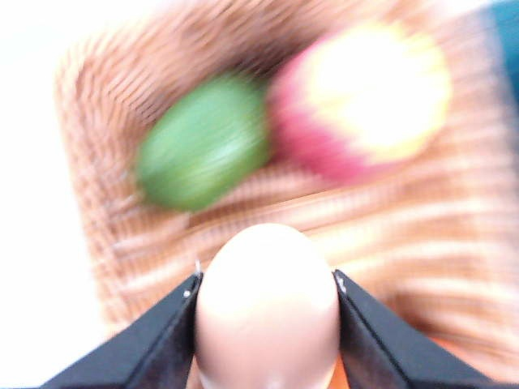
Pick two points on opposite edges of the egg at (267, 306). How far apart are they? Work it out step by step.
Actual span ≈ 4.0 cm
Edges: (196, 306), (338, 306)
Span in the image = 338 − 196 = 142 px
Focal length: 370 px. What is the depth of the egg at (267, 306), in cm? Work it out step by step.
Distance = focal length × actual span / span in the image = 370 × 4.0 / 142 = 10.4 cm
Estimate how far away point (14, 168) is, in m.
0.242
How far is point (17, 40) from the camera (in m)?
0.248
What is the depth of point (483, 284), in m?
0.174
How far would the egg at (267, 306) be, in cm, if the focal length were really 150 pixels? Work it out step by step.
Distance = focal length × actual span / span in the image = 150 × 4.0 / 142 = 4.2 cm
